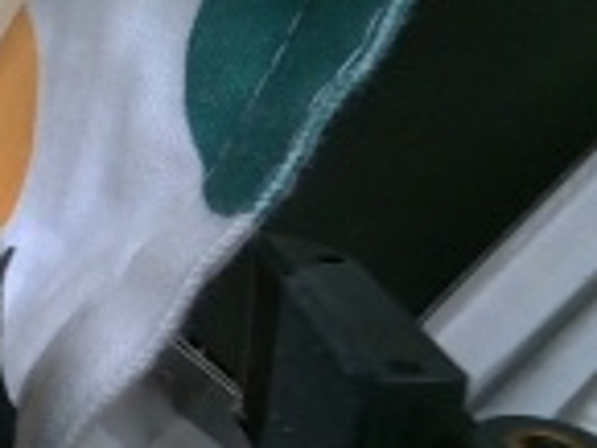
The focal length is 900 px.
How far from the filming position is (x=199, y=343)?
6.61 inches

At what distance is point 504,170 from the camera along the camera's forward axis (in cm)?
18.0

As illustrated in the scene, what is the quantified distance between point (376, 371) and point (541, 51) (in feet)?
0.409

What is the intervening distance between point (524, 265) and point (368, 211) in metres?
0.067

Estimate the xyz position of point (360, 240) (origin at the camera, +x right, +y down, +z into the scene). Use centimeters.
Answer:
(1.0, 0.3, 17.3)

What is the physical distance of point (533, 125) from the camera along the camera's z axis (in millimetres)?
184

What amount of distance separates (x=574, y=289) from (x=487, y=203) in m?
0.057

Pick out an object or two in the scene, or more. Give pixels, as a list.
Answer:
- rim cloth [125, 125]

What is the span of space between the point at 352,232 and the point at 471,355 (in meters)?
0.059

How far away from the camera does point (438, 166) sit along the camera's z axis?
18.0cm

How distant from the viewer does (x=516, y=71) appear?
0.190 m

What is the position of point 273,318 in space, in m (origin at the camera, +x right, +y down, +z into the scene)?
(-0.003, 0.011, 0.102)

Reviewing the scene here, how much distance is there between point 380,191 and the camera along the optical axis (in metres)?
0.178

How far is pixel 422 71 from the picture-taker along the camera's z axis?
19.0cm

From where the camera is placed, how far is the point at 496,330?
0.220 m
